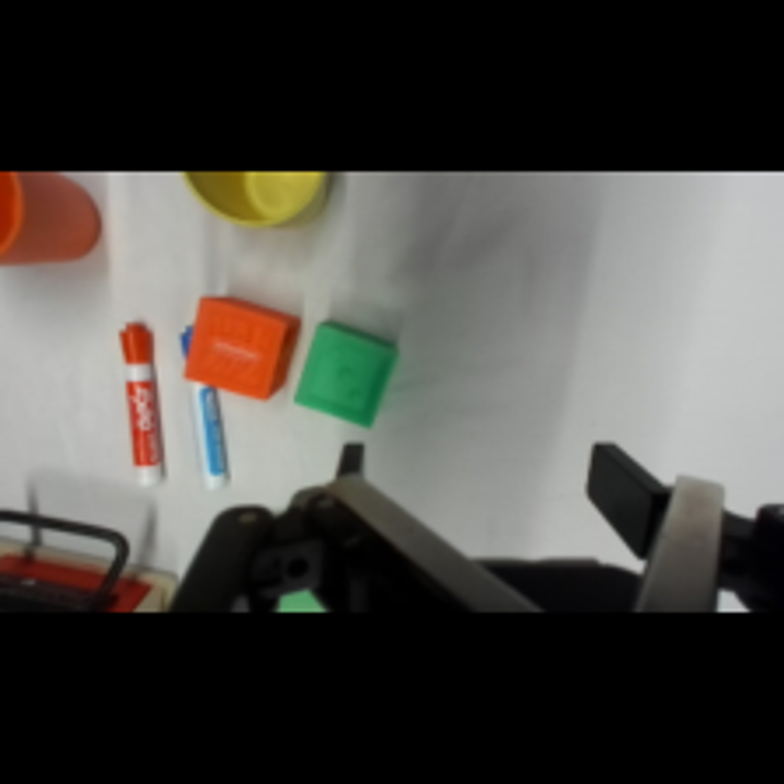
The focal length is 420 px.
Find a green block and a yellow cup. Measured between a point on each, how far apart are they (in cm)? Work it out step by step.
Green block: pixel (348, 372), depth ≈ 29.0 cm
Yellow cup: pixel (239, 197), depth ≈ 27.9 cm
Gap in the image plane ≈ 13.5 cm
Depth gap = 29.0 - 27.9 = 1.1 cm
Total distance = sqrt(gap in the image plane^2 + depth gap^2) = sqrt(13.5^2 + 1.1^2) = 13.5 cm
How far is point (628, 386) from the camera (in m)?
0.329
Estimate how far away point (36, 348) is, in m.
0.314
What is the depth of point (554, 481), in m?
0.344
